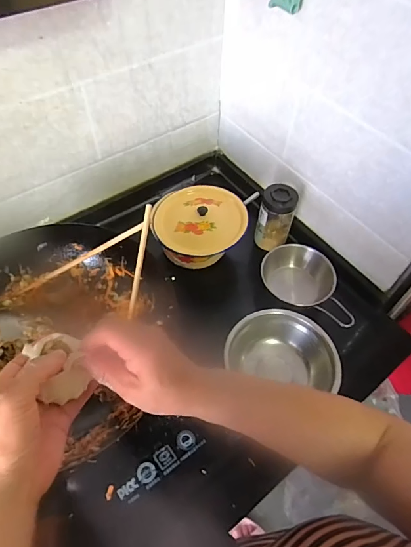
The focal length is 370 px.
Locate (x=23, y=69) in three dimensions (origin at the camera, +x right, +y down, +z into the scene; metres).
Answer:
(-0.252, -0.282, 0.513)

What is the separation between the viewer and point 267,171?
2.497 feet

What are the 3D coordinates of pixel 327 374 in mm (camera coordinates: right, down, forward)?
(187, 155, 569)

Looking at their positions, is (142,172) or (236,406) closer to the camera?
(236,406)

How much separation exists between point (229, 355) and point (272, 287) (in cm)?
16.6

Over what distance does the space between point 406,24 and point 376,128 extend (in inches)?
4.92

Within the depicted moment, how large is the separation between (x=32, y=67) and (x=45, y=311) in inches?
13.61

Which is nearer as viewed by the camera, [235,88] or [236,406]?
[236,406]

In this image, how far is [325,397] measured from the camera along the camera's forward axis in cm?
33.3

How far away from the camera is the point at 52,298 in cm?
56.3

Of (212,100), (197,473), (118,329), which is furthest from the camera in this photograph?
(212,100)

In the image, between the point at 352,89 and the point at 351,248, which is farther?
the point at 351,248

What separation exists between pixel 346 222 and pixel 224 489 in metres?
0.467

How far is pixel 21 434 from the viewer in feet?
0.862

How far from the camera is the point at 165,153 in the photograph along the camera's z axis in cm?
77.7

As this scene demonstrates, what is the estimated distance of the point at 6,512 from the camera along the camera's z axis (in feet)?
0.811

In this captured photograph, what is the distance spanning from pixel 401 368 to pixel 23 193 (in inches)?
35.89

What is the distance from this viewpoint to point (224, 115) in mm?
788

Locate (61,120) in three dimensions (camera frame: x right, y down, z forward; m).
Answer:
(-0.230, -0.245, 0.594)

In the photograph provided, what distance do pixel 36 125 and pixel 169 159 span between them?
284 millimetres

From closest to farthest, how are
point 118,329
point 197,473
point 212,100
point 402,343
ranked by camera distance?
1. point 118,329
2. point 197,473
3. point 402,343
4. point 212,100

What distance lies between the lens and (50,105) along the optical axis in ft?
1.857

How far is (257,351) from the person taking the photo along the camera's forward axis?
61.4 cm
